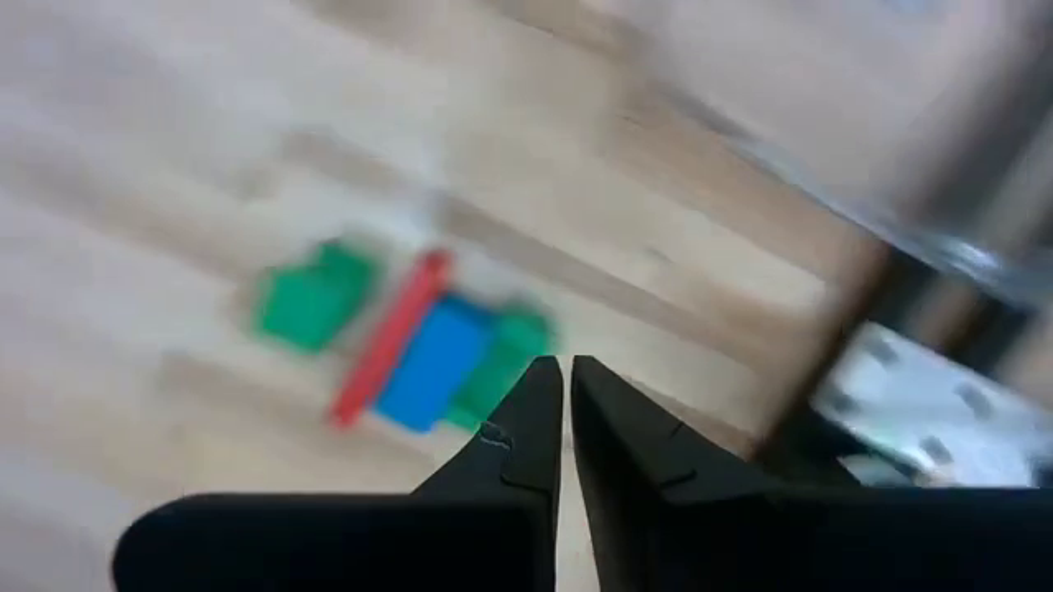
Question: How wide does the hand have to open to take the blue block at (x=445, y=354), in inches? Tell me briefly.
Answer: Width-wise, the blue block at (x=445, y=354) comes in at 1.1 inches.

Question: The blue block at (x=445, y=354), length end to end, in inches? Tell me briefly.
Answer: The longest side of the blue block at (x=445, y=354) is approximately 2.5 inches.

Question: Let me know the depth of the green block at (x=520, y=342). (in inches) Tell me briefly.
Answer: From the lens, the green block at (x=520, y=342) is about 9.6 inches away.

